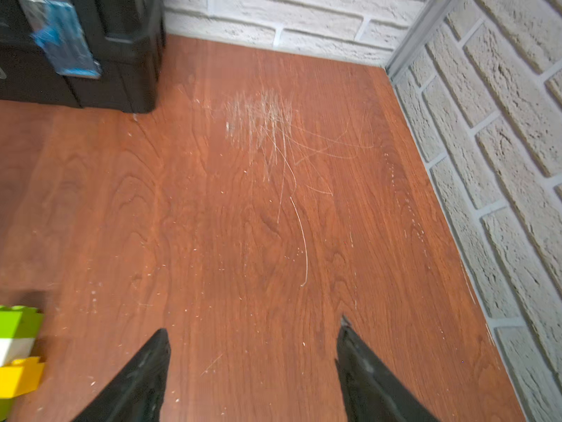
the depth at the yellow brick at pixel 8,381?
Approx. 182 mm.

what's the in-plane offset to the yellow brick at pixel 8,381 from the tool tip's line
195 mm to the left, then 105 mm down.

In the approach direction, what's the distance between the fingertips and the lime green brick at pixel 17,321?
Approx. 73 mm.

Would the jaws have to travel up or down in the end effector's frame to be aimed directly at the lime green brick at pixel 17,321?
Down.

